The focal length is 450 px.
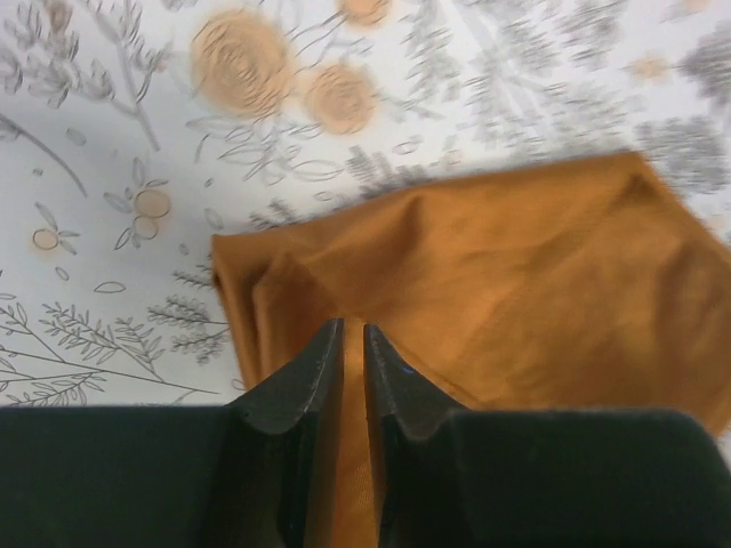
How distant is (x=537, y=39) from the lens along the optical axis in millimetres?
200

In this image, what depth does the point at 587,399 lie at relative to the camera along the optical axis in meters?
0.26

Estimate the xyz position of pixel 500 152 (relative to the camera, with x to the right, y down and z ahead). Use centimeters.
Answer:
(6.8, -5.9, 20.9)

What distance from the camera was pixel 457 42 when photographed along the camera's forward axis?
19.2 cm

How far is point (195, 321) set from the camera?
0.639ft

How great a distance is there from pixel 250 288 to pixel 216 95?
3.04 inches

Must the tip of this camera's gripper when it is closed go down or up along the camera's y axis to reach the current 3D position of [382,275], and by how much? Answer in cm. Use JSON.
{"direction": "up", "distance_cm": 1.9}

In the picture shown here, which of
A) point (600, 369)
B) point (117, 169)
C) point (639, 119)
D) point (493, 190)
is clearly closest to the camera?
point (117, 169)

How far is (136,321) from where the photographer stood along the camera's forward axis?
18.9cm

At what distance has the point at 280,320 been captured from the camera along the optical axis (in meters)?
0.18

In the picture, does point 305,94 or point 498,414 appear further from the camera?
point 305,94

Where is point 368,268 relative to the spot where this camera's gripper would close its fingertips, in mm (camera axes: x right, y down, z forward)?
(6, -22, 39)

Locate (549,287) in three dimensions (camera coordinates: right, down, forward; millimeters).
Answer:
(100, 5, 231)

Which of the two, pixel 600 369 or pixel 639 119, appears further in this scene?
pixel 600 369

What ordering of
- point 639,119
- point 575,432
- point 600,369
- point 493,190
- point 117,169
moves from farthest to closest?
point 600,369
point 639,119
point 493,190
point 117,169
point 575,432

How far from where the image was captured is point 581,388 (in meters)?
0.26

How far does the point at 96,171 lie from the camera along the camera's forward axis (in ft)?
0.56

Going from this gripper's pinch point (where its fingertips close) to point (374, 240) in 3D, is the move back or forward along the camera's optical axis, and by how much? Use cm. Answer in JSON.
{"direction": "forward", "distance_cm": 3.3}

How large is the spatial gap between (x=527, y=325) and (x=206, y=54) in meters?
0.20

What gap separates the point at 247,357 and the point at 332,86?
0.12m

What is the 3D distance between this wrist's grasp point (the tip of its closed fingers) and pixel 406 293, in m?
0.06

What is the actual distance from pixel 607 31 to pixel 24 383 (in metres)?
0.30

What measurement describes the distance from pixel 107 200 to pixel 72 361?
0.07 metres

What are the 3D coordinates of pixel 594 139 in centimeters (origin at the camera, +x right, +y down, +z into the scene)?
(11.7, -6.8, 21.9)

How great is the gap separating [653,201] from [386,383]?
0.695ft

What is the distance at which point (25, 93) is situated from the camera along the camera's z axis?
160 mm

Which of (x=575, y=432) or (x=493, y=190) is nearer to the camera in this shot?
(x=575, y=432)
